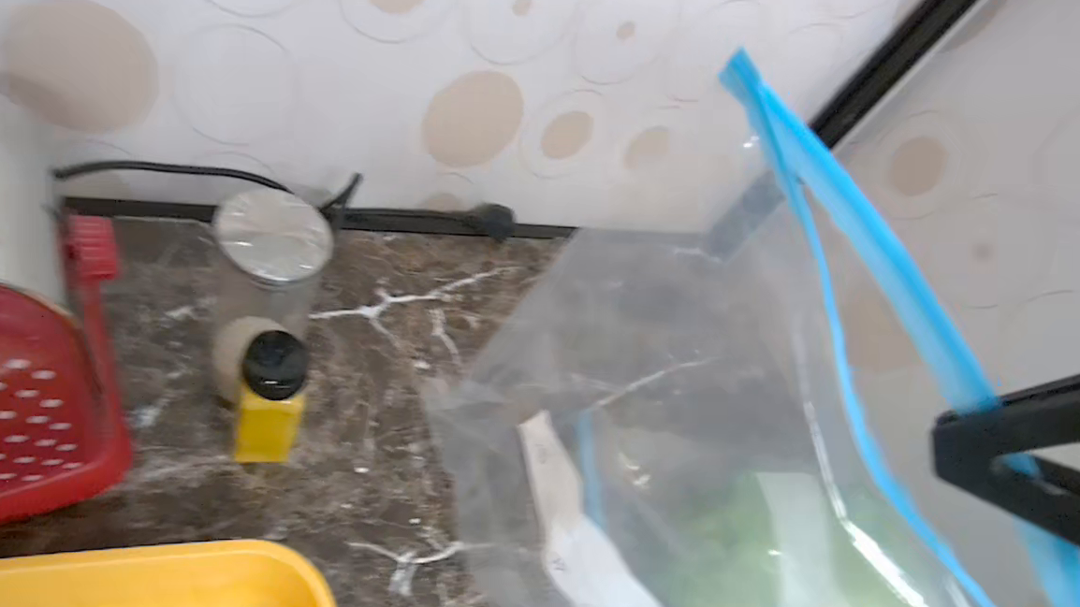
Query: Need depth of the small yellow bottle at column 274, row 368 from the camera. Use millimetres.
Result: 397
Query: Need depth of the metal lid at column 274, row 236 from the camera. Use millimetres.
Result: 385
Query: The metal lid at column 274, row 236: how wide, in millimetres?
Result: 71
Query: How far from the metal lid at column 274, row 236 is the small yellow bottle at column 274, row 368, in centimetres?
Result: 7.7
